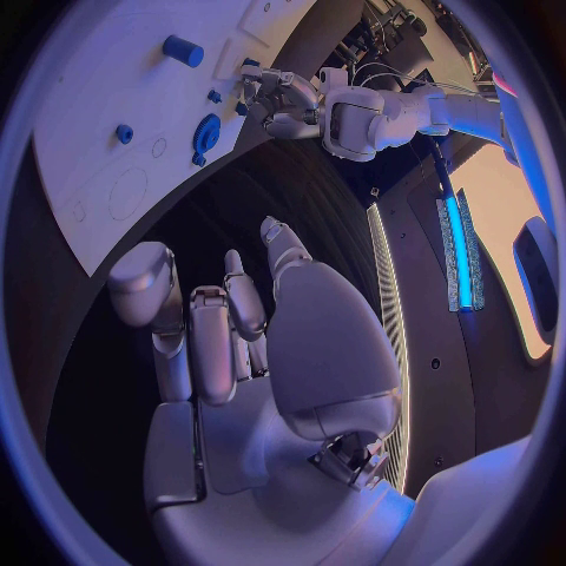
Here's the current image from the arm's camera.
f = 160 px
<question>Am I right that the surface at (303,230) is closer to the camera than the surface at (367,178), or not?</question>
<answer>Yes.</answer>
<question>What's the z-distance of the surface at (318,156) from the camera? Measure in feet.</question>
<answer>6.8 ft.</answer>
<question>Let me know the depth of the surface at (326,222). Measure in feet.</question>
<answer>4.0 ft.</answer>
<question>What depth does the camera see the surface at (364,175) at? Measure in feet.</question>
<answer>7.5 ft.</answer>
